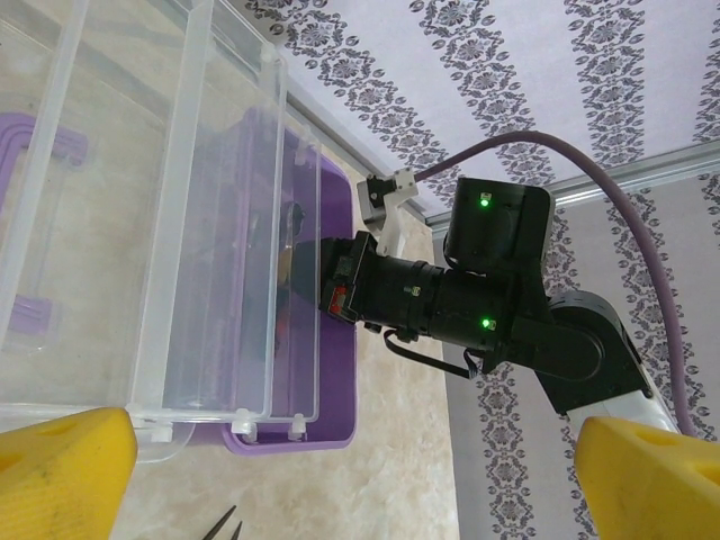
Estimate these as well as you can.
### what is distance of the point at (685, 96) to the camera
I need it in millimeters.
586 mm

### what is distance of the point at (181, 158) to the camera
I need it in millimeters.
215 mm

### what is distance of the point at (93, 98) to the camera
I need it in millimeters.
312 mm

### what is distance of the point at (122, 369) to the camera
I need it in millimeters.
293 mm

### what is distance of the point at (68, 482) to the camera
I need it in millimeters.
74 mm

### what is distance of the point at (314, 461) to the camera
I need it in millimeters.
443 mm

